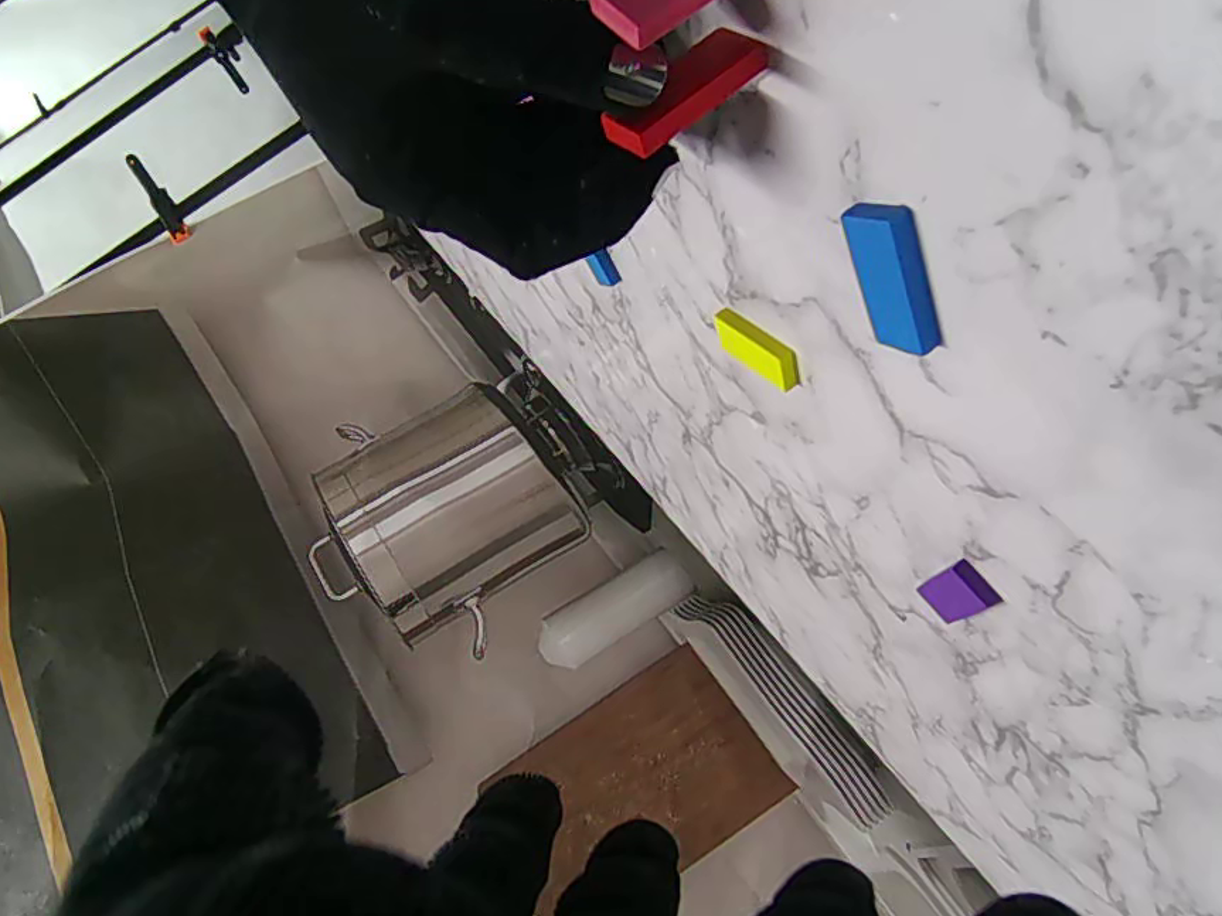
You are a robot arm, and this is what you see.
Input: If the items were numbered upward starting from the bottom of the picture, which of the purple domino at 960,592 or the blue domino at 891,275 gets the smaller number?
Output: The purple domino
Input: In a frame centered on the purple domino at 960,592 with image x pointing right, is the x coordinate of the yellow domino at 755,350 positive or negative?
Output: Negative
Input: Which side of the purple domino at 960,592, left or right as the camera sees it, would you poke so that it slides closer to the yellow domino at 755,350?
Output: Right
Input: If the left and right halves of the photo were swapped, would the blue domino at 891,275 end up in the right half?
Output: No
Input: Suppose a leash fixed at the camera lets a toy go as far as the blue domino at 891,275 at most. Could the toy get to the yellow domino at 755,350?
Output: No
